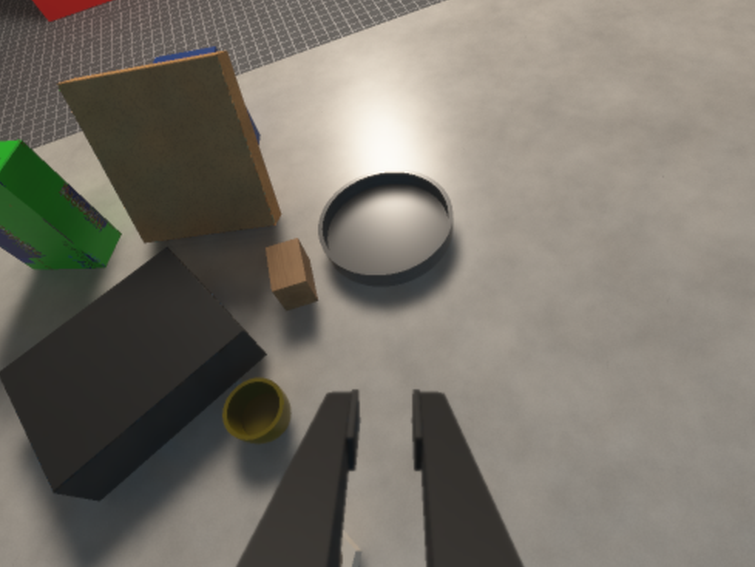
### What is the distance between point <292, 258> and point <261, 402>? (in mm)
91

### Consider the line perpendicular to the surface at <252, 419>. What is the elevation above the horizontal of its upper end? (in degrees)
90

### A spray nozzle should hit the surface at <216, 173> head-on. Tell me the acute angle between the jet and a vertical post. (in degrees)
66

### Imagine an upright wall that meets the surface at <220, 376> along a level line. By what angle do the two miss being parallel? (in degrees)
0

